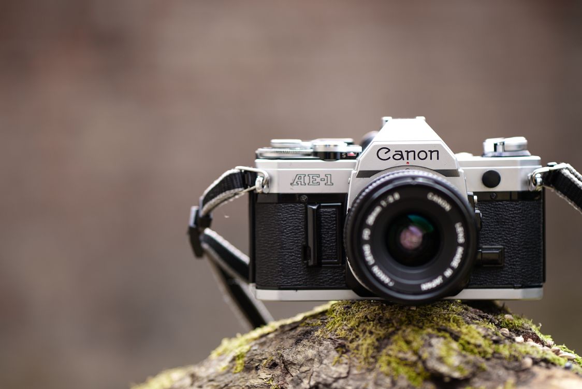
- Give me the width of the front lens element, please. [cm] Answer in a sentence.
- I'd estimate 2.5 cm.
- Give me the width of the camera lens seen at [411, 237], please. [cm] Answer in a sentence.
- I'd estimate 6.0 cm.
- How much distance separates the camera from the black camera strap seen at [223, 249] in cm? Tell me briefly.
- Around 47.6 cm.
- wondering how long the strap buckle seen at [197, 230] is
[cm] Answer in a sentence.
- I'd put the strap buckle seen at [197, 230] at 2.9 cm.
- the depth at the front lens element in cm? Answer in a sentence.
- The front lens element sits about 36.6 cm away.
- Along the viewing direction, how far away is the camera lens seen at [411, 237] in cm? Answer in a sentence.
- The camera is 36.6 cm from the camera lens seen at [411, 237].
